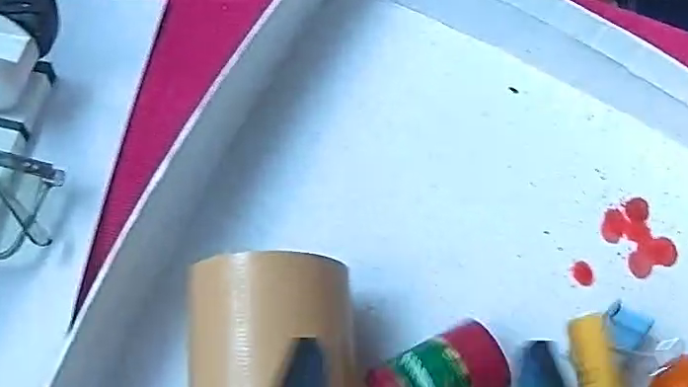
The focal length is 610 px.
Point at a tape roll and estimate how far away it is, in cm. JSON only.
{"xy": [259, 300], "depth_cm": 16.2}
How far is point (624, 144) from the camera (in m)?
0.274
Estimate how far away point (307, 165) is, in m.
0.233
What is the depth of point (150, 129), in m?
0.222
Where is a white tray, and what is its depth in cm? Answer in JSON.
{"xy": [423, 117], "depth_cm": 25.3}
